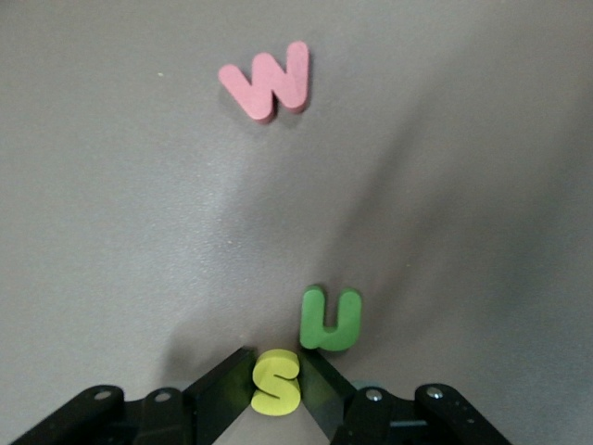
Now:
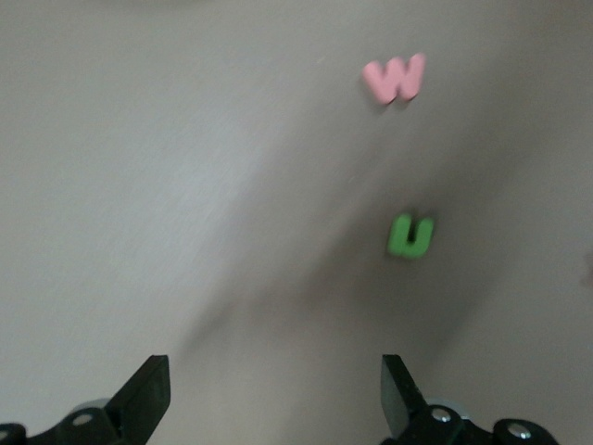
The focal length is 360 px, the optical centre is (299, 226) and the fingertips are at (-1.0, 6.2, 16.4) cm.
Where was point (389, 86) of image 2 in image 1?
[262, 97]
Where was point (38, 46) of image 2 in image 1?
out of view
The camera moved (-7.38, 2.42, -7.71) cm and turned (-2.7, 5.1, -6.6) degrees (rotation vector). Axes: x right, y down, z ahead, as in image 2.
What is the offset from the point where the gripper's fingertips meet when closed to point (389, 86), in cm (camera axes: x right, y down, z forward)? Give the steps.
Match in image 1: (262, 97)
Lens distortion: small
Corrected for the turn = (262, 97) rotated by (2.7, -5.1, 6.6) degrees = (245, 71)
Parallax in x = 245 - 389 = -144 px
Pixels from centre = 245 - 299 = -54 px
Depth = (focal length · move right - pixels from centre · move ahead) / parallax = (360 · (-7.38) - (-54) · (-7.71)) / (-144) = (-2656.8 - 416.34) / (-144) = -3073.14 / (-144) = 21.3 cm
Right of the camera = (x - centre x) · depth / focal length = (389 - 299) · 21.3 / 360 = 5.3 cm
Down from the camera = (y - centre y) · depth / focal length = (86 - 226) · 21.3 / 360 = -8.3 cm
Offset = (right, down, depth) - fingertips = (5.3, -8.3, 21.3) - (-1.0, 6.2, 16.4) = (6.3, -14.5, 4.9) cm
Would closing now pinch that exact spot? no
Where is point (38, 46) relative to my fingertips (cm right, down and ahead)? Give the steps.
Match in image 1: out of view, so can't triangulate
Depth ≈ 20.2 cm
Right of the camera ≈ -14.8 cm
Down from the camera ≈ -10.2 cm
Offset = (right, down, depth) - fingertips = (-14.8, -10.2, 20.2) - (-1.0, 6.2, 16.4) = (-13.8, -16.4, 3.8) cm
Would closing now pinch that exact spot? no
